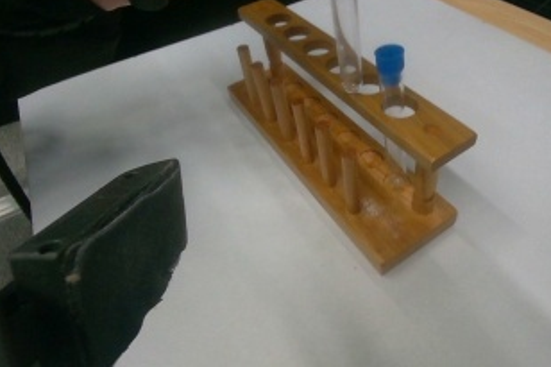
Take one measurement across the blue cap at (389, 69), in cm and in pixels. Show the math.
True span ≈ 2.2 cm
Edges: (389, 45), (389, 85)
Apparent span = 85 − 45 = 40 px
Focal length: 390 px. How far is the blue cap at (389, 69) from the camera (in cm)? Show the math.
Depth = focal length × true span ÷ apparent span = 390 × 2.2 ÷ 40 = 21.5 cm
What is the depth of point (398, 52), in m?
0.211
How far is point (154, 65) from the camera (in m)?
0.454
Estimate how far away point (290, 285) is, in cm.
25.0
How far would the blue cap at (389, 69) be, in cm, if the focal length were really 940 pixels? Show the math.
Depth = focal length × true span ÷ apparent span = 940 × 2.2 ÷ 40 = 51.7 cm
